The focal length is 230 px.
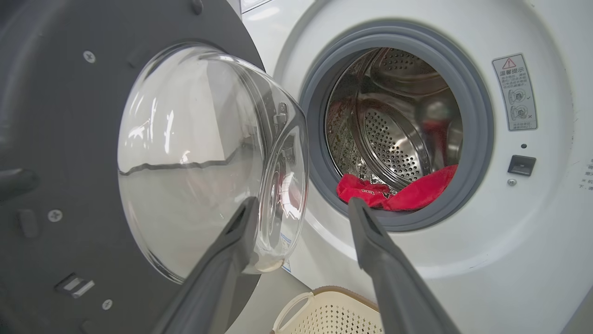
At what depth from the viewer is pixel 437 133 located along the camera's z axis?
602 millimetres

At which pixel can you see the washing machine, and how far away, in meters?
[533,241], 0.238 meters

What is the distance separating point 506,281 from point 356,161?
0.469 meters

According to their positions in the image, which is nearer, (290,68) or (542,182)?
(542,182)

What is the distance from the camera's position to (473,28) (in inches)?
9.14

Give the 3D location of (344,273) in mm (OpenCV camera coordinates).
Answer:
(107, 235, 486)

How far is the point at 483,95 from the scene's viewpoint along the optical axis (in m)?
0.246

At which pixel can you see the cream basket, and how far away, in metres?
[334,315], 0.488 metres

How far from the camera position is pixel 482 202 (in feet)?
0.914

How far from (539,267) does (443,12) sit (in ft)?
1.006

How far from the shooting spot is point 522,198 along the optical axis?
245 millimetres

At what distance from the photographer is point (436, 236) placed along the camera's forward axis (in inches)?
13.20

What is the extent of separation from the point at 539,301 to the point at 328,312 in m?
0.360

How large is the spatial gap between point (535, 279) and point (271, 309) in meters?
0.549

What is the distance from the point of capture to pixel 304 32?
1.263 ft

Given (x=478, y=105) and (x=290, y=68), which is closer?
(x=478, y=105)

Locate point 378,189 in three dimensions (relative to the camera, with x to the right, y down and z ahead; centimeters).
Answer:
(17.2, 5.1, 47.0)

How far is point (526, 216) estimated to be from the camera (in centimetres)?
24.6

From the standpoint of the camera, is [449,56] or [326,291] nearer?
[449,56]
